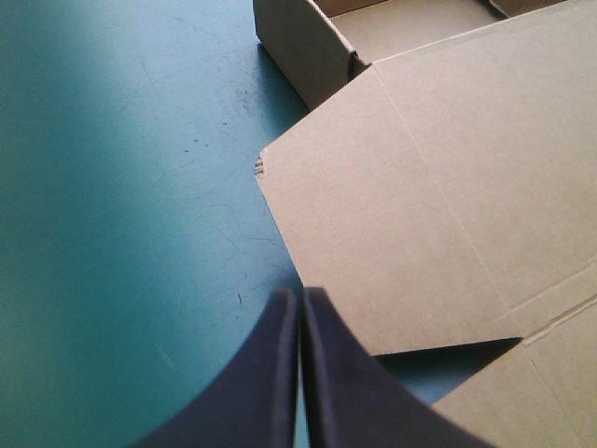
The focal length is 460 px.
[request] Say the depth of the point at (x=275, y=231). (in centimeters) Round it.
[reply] 33
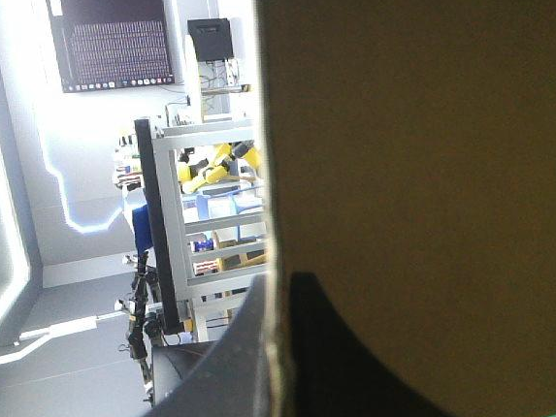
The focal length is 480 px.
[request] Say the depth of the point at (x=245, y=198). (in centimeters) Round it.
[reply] 333
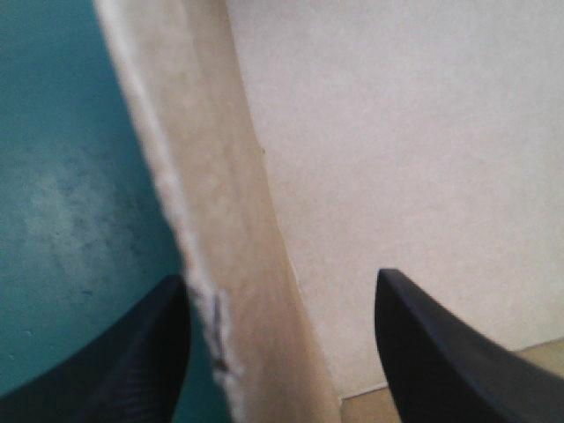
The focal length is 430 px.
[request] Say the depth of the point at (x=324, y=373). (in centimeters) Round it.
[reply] 19
